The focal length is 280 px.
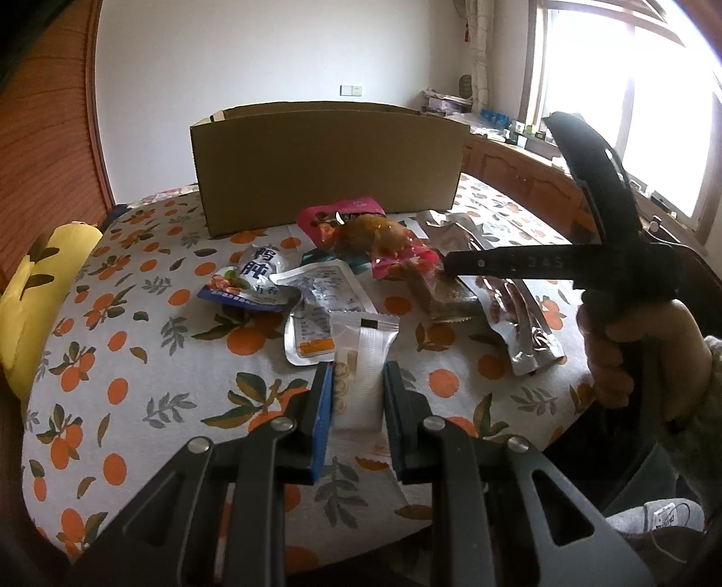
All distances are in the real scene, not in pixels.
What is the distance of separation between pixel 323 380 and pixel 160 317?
0.161 metres

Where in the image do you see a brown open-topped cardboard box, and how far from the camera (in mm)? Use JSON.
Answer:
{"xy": [330, 158], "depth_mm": 249}

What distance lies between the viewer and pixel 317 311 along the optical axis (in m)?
0.176

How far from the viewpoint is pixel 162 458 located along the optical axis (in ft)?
0.337

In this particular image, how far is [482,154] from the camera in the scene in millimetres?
1461

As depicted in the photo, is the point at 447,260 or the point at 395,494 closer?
the point at 395,494

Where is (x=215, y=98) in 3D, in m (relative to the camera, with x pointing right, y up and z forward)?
(-0.977, 1.365, 1.321)

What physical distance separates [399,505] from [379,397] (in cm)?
5.7

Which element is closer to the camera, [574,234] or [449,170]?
[449,170]

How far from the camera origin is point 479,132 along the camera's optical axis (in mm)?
1422

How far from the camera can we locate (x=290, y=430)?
74 millimetres

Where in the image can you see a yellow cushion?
(32, 289)

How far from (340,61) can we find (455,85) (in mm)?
1069

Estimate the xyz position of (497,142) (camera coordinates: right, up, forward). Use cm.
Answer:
(83.0, 94.2, 132.2)

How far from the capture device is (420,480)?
65mm

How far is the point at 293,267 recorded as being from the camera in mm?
233

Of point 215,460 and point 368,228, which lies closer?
point 215,460

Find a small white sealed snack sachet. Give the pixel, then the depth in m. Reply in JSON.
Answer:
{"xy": [361, 361], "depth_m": 0.119}

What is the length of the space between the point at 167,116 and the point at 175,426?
6.934 feet

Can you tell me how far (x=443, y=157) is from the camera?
289 millimetres
